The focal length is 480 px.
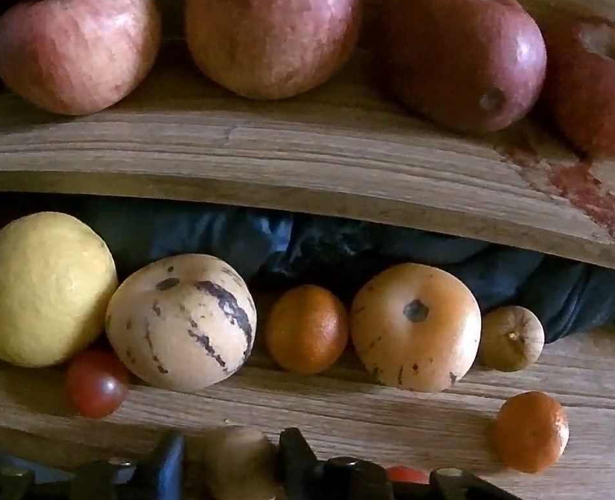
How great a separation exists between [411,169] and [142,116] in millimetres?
101

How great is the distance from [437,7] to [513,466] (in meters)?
0.164

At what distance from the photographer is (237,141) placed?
0.166 meters

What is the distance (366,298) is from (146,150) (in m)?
0.093

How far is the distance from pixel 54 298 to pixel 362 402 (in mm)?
118

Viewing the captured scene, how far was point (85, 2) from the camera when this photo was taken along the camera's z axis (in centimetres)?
13.9

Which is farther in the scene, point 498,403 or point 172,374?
point 498,403

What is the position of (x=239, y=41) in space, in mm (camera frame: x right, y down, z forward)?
(-20, -71, 153)

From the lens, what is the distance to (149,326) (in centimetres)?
14.4

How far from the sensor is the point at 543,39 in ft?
0.562

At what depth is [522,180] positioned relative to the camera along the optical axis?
0.550ft

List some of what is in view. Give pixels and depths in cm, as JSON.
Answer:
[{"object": "shelf", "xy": [226, 155], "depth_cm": 16.2}]

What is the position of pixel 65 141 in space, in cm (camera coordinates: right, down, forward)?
(-8.9, -4.4, 16.4)

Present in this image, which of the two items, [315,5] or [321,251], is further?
[321,251]

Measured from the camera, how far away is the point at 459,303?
6.39 inches

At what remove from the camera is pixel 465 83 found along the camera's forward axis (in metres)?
0.155

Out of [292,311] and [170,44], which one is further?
[170,44]

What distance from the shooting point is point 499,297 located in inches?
7.39
